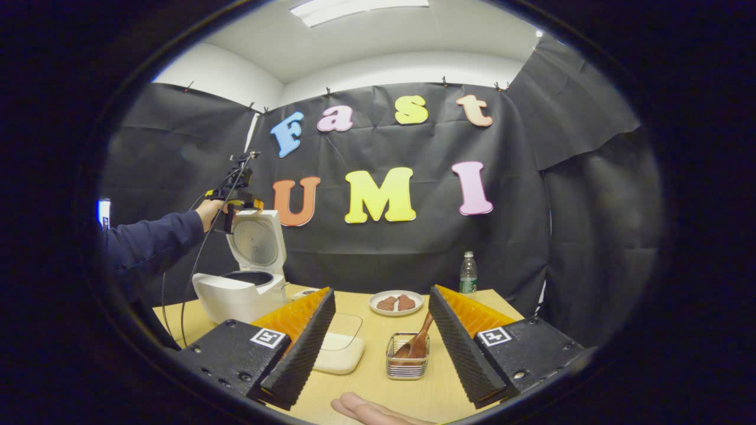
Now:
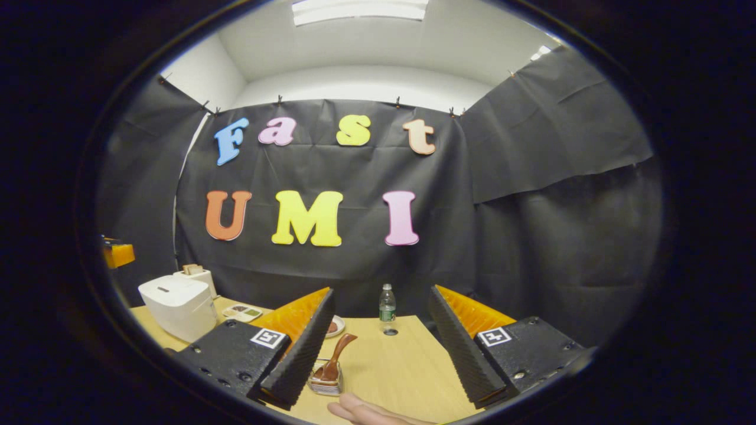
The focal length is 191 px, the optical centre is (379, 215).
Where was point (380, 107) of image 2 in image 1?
[429, 87]
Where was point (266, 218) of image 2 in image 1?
[337, 200]
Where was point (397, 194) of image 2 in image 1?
[465, 165]
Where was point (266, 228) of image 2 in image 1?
[339, 209]
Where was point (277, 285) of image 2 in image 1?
[351, 265]
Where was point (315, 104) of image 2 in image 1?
[365, 91]
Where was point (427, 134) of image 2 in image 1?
[482, 108]
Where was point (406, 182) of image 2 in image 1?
[472, 153]
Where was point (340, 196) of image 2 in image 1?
[410, 171]
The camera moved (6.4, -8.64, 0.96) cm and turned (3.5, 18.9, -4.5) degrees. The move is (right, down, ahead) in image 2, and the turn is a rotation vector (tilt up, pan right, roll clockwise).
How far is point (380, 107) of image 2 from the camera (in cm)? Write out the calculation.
Same point in image 1: (429, 87)
Lens distortion: too large to triangulate
Depth ≈ 114.1 cm
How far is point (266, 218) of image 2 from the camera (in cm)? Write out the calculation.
Same point in image 1: (337, 200)
Lens distortion: too large to triangulate
Depth ≈ 88.5 cm
